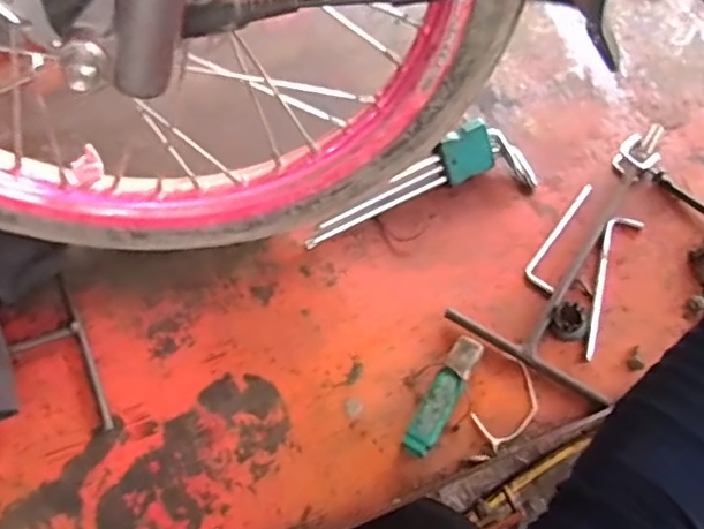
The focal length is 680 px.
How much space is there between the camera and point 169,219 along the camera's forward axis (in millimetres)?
588

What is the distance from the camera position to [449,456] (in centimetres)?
53.3

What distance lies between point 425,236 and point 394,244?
2.9 centimetres

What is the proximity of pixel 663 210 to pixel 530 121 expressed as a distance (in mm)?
158

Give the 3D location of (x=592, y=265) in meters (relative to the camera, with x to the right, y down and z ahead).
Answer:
(0.216, 0.001, 0.603)

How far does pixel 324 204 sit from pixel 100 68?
24.2cm

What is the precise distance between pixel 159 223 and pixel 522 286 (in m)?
0.320

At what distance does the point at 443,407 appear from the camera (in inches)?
21.01

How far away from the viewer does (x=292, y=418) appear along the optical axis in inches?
21.60

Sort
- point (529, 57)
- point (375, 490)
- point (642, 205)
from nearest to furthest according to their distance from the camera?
point (375, 490)
point (642, 205)
point (529, 57)

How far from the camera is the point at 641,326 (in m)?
0.573

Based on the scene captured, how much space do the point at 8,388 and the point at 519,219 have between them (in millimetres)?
457

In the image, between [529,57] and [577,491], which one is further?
[529,57]

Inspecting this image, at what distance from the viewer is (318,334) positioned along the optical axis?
1.911 feet

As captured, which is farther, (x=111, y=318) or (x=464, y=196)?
(x=464, y=196)

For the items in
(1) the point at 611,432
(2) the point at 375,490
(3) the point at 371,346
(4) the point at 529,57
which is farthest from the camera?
(4) the point at 529,57

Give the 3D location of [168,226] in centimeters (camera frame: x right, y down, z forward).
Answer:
(-15.7, -3.3, 59.0)

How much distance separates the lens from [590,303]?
581 millimetres

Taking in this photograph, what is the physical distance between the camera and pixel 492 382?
55.9cm

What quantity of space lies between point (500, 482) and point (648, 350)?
0.432 meters

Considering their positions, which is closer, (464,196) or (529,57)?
(464,196)

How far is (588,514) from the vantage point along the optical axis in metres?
0.354

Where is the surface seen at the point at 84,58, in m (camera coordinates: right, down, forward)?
(-0.140, -0.108, 0.362)
